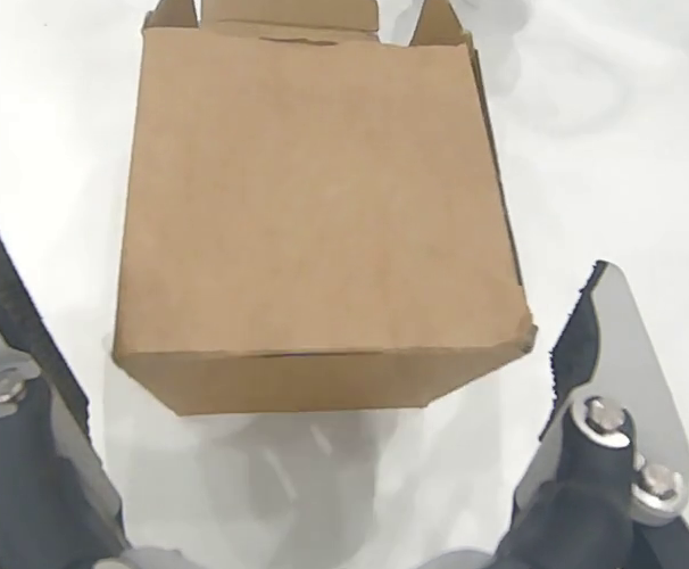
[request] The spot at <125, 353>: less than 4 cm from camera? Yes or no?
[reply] no
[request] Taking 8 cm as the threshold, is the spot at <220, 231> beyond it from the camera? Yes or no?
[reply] yes
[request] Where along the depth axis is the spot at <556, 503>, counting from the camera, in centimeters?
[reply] ~7.6 cm
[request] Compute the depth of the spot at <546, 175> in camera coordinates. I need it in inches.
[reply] ~8.9 in
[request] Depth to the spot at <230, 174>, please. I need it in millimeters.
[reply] ~113 mm
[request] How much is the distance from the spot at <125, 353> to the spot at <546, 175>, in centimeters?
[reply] ~18.6 cm
